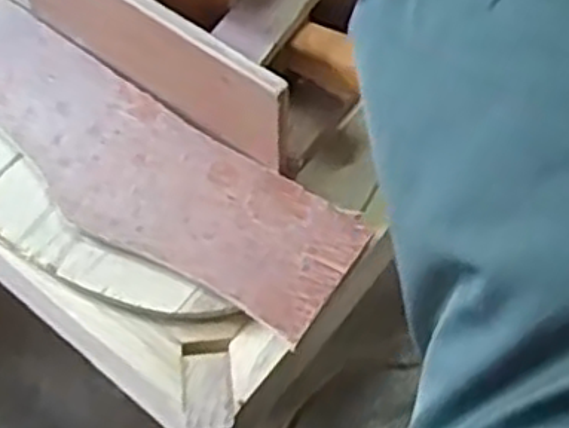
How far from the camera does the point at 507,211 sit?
0.262 m

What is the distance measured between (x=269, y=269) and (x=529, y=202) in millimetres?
355

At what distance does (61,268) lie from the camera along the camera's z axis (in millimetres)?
617

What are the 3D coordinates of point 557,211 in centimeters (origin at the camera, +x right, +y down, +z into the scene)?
(7.9, -0.1, 25.3)

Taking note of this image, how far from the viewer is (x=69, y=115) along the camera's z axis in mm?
650

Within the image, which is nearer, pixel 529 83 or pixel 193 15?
pixel 529 83

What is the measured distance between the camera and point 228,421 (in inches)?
22.79

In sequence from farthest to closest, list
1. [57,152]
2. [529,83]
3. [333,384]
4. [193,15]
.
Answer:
[333,384], [57,152], [193,15], [529,83]

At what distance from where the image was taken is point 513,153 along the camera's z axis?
26.3 centimetres

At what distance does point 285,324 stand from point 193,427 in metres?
0.090

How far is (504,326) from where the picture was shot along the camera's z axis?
10.16 inches

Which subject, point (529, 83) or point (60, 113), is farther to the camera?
point (60, 113)

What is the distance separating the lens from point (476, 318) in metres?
0.268

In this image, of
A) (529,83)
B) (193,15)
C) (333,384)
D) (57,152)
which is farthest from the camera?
(333,384)

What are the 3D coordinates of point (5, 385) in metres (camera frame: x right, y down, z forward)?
(-0.325, 0.199, 1.010)

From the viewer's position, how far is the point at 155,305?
1.979 feet

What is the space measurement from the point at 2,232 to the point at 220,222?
0.533 feet

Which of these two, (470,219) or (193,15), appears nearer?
(470,219)

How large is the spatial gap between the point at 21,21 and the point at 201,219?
0.773 ft

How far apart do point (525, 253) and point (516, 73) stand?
5.5cm

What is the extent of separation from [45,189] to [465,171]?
0.434 metres

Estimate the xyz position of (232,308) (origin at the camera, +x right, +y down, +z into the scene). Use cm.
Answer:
(-3.6, 6.5, 60.2)

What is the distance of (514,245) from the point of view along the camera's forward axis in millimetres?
259
